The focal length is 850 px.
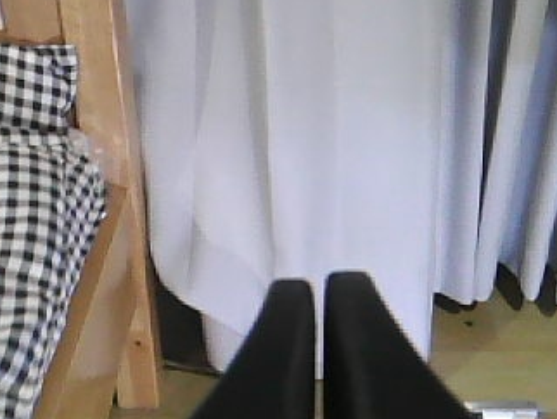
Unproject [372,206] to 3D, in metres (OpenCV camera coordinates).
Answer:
(0.124, -0.003, 1.123)

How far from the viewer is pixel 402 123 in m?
1.054

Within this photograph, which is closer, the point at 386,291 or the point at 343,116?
the point at 343,116

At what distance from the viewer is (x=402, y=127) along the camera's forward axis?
3.470 feet

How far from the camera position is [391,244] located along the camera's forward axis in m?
1.156

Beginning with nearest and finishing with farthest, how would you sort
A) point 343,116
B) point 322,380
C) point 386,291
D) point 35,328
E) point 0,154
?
1. point 322,380
2. point 35,328
3. point 0,154
4. point 343,116
5. point 386,291

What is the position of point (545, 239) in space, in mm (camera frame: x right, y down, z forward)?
(435, 49, 1395)

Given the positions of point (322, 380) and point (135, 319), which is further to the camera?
point (135, 319)

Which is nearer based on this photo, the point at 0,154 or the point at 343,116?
the point at 0,154

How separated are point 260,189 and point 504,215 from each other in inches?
17.84

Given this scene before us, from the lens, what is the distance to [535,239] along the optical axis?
1.398m

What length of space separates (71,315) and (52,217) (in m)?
0.116

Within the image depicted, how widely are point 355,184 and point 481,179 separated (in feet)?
0.996

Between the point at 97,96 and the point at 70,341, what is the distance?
1.008 feet

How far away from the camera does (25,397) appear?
2.486 feet

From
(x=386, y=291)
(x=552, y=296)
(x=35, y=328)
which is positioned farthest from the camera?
(x=552, y=296)

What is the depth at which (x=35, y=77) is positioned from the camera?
3.273 feet

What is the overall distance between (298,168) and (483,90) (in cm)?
31.4

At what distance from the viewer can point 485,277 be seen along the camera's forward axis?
143.2 cm

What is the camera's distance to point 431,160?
1077 millimetres

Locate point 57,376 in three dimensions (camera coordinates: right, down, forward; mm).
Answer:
(-215, 162, 876)

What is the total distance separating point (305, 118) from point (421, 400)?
0.986 meters

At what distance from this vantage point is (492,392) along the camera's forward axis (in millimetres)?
1362
